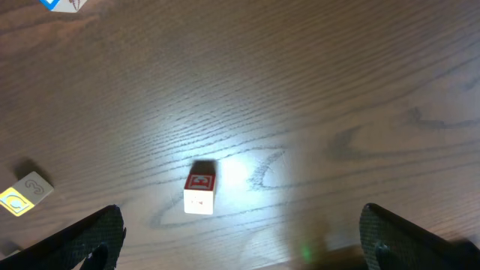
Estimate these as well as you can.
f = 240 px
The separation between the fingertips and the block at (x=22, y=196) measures 27.4cm.
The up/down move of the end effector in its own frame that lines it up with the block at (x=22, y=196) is 9.2cm down.
